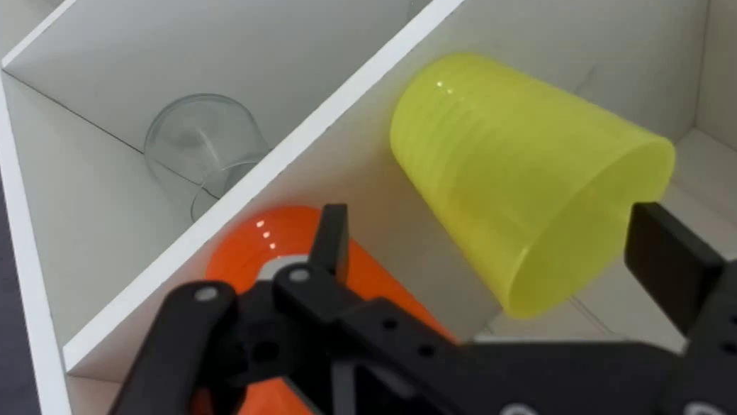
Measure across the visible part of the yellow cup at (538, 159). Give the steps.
True span: about 10.1 cm
Endpoints: (460, 54), (613, 260)
Span in the image = sqrt((613 - 460)^2 + (260 - 54)^2) = 257 px
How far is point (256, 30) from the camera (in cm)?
43.4
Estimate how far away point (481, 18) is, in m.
0.214
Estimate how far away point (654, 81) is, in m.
0.347
